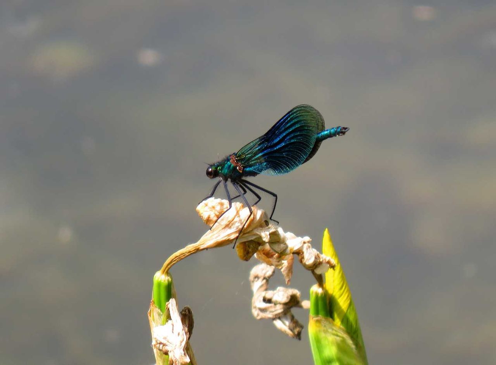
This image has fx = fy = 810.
<question>How far back is point 279,167 relative to the curled dry leaf at 252,239, as seen by the camera? In centimeters, please.</question>
<answer>About 5.2 centimeters</answer>
<question>How far into the scene is the insect, counting from the camera? In centimeters, please.</question>
<answer>About 27.3 centimeters</answer>
<question>What's the distance to point 241,220 from the camera position? In centimeters, please.</question>
<answer>About 22.0 centimeters</answer>
<question>What is the direct line distance between the insect at 272,155 and the curled dry leaf at 252,239? In centimeters, please.</question>
<answer>About 5.8 centimeters</answer>
<question>For this image, is point 295,303 less than 60 centimeters away from the camera?</question>
<answer>Yes</answer>
